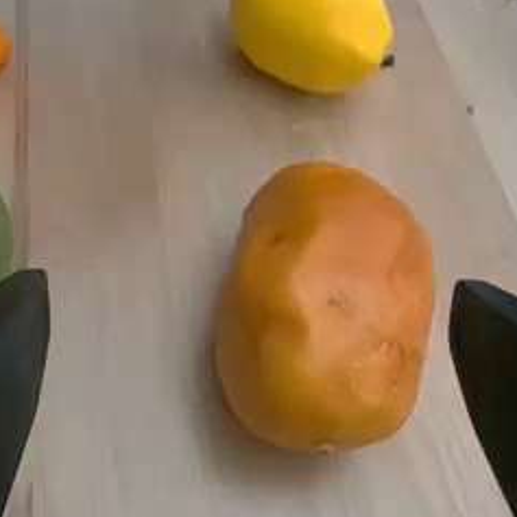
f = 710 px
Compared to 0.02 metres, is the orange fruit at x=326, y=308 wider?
yes
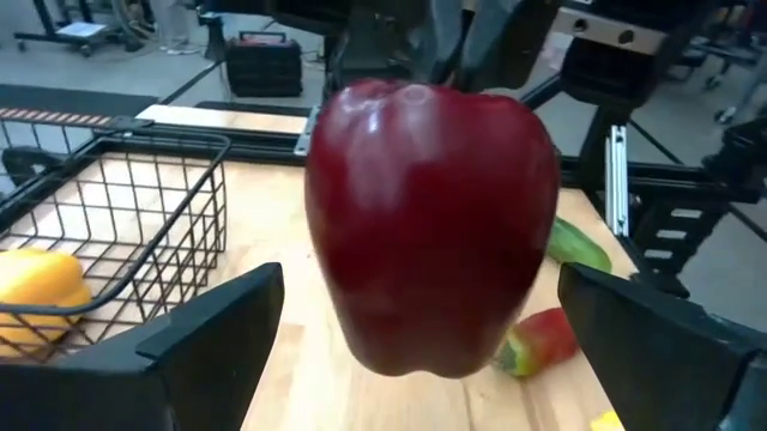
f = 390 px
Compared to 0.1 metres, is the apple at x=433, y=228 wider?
no
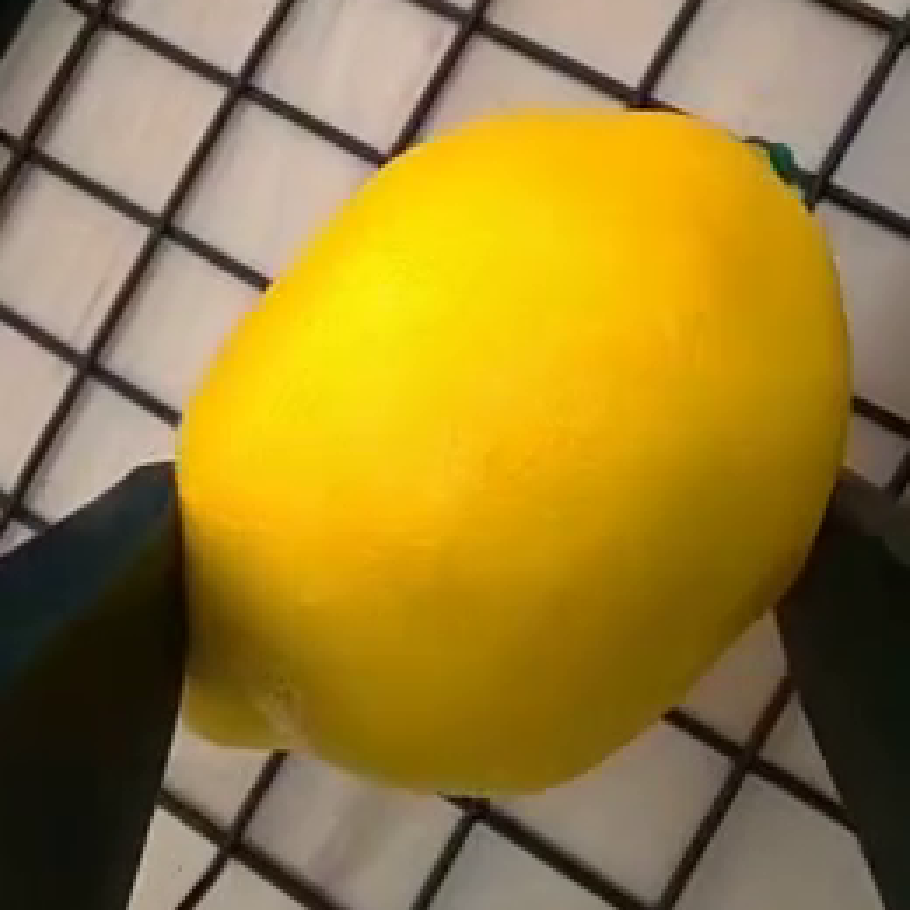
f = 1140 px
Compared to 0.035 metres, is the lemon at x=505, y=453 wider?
yes
